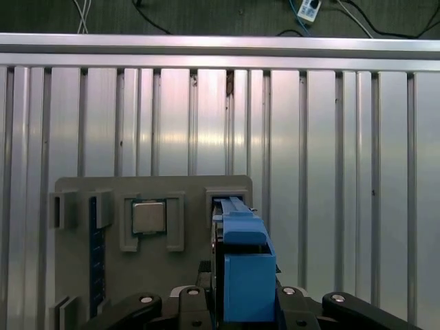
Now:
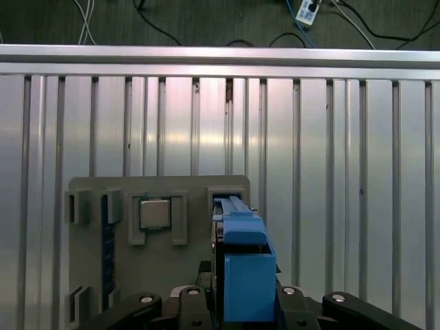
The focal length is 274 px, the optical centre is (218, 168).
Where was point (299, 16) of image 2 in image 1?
[301, 13]
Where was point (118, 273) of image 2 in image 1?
[109, 283]
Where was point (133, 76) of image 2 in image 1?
[125, 68]
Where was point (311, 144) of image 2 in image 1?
[318, 142]
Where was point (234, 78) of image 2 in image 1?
[235, 69]
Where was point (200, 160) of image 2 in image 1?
[198, 159]
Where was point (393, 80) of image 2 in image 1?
[408, 72]
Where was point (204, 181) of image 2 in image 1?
[203, 182]
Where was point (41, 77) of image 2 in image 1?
[25, 68]
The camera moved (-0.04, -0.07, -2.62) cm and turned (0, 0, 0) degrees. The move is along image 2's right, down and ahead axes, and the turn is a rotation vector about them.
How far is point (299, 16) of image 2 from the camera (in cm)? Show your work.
Match in image 1: (301, 13)
Lens distortion: small
With the camera's turn undone = (301, 13) rotated by (0, 0, 0) degrees = (301, 13)
Shift in y = 13 - 16 = -3 px, too small to triangulate
Estimated depth ≈ 117.3 cm
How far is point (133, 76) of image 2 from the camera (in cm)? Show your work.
Match in image 1: (125, 68)
Lens distortion: small
With the camera's turn undone = (125, 68) rotated by (0, 0, 0) degrees = (125, 68)
Shift in x = 125 - 133 = -8 px, too small to triangulate
Estimated depth ≈ 32.5 cm
